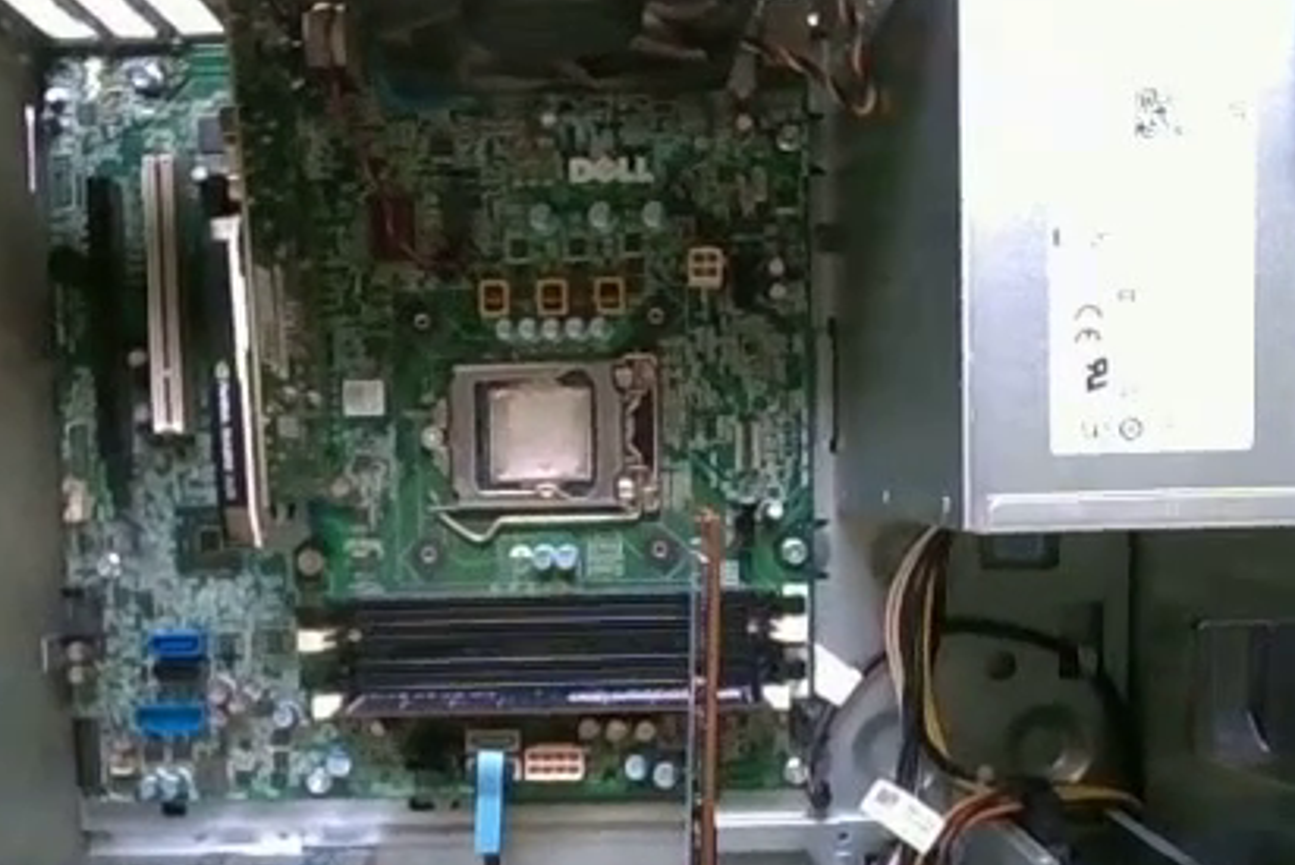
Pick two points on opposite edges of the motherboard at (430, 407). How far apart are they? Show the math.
True size ≈ 24.2 cm
Edges: (60, 414), (811, 401)
Size in pixels = sqrt((811 - 60)^2 + (414 - 401)^2) = 751 px
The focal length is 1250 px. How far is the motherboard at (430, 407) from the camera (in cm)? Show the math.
Depth = focal length * true size / size in pixels = 1250 * 24.2 / 751 = 40.3 cm
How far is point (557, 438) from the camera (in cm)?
39.6
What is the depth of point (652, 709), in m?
0.396
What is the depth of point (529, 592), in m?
0.399
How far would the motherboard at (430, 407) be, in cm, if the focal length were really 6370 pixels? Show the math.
Depth = focal length * true size / size in pixels = 6370 * 24.2 / 751 = 205.3 cm
